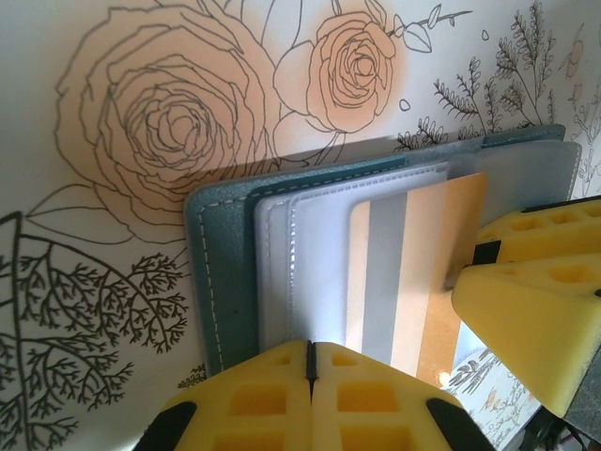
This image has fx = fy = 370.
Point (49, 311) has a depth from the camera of 6.2 centimeters.
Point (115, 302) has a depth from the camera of 6.9 centimeters.
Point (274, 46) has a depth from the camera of 7.0 centimeters.
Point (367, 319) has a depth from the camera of 10.4 centimeters.
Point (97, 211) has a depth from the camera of 6.2 centimeters.
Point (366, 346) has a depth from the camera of 10.9 centimeters.
